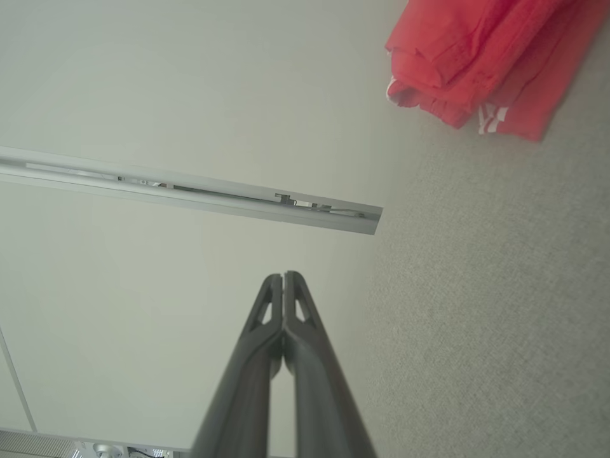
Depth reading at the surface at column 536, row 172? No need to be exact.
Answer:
180 millimeters or so.
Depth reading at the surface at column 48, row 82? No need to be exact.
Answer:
471 millimeters or so.
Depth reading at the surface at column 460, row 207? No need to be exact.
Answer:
249 millimeters or so.
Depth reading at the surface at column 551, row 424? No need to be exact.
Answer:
152 millimeters or so.
